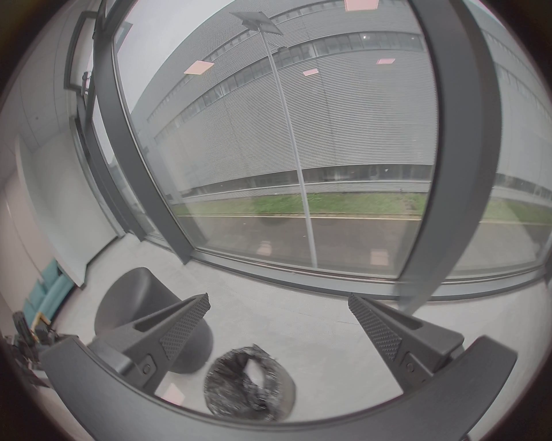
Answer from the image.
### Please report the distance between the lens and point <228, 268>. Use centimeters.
90.2

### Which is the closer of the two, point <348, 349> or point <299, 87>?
point <299, 87>

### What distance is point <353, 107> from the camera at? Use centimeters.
28.0

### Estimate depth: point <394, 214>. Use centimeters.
39.5

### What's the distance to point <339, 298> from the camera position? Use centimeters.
59.6

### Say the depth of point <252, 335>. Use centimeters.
56.0

